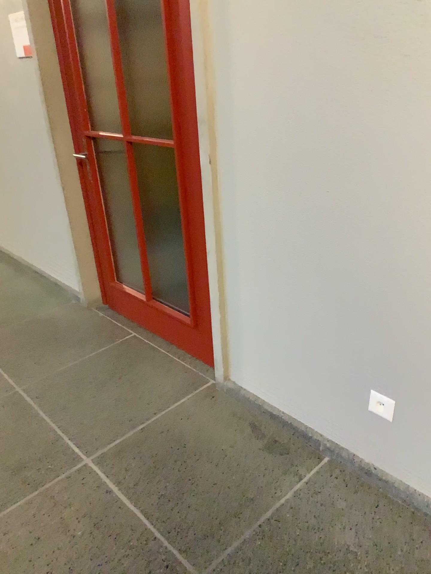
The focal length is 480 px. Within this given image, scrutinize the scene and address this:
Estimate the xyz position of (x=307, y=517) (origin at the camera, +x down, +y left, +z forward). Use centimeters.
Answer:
(80, -31, 161)

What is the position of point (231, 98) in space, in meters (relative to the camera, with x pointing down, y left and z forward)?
(-0.63, -0.06, 1.65)

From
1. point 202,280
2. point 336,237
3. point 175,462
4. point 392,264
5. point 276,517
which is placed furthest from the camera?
point 202,280

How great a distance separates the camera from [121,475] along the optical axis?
72.0 inches

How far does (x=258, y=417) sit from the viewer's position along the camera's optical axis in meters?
2.06

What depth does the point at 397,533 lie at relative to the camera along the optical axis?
60.6 inches

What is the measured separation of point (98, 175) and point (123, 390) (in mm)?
1270

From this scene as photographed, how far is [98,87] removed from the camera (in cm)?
246

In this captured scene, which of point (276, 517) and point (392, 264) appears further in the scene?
point (276, 517)

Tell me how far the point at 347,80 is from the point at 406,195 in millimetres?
353

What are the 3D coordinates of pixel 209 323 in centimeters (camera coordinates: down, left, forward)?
(20, 3, 226)

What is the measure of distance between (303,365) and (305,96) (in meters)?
0.96

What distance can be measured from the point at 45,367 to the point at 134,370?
1.59ft

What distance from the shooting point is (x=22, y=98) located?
2951 millimetres

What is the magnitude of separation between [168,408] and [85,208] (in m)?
1.33

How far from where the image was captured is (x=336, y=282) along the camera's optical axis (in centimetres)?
157

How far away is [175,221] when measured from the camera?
352cm

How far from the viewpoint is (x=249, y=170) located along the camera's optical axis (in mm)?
1695

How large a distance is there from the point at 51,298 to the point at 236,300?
5.83 feet

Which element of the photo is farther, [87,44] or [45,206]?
[45,206]

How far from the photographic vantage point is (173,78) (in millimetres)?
1865

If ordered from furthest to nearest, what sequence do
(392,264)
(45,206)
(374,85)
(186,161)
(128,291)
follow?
(45,206) → (128,291) → (186,161) → (392,264) → (374,85)

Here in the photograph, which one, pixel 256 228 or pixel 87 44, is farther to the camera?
pixel 87 44
